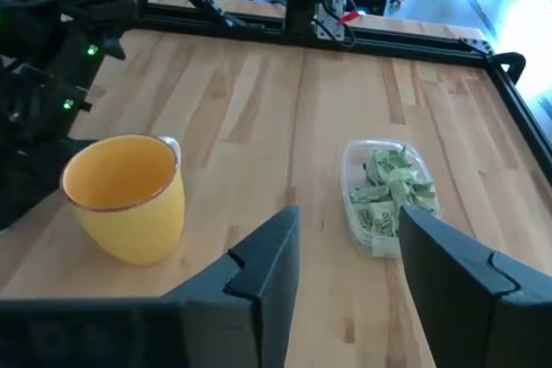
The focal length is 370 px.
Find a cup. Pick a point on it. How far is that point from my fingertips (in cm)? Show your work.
Where the fingertips would meet: pixel (357, 225), depth ~ 10.9 cm
Cup: pixel (123, 189), depth ~ 34.4 cm
Forward = object depth - fingertip depth = 34.4 - 10.9 = 23.5 cm
Right of the fingertips ~ -19.8 cm
Down from the fingertips ~ 0.6 cm
Distance = sqrt(forward**2 + right**2 + down**2) = sqrt(23.5**2 + (-19.8)**2 + 0.6**2) = 30.7 cm
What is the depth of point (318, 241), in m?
0.389
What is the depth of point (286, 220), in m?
0.092
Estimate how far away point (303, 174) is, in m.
0.455
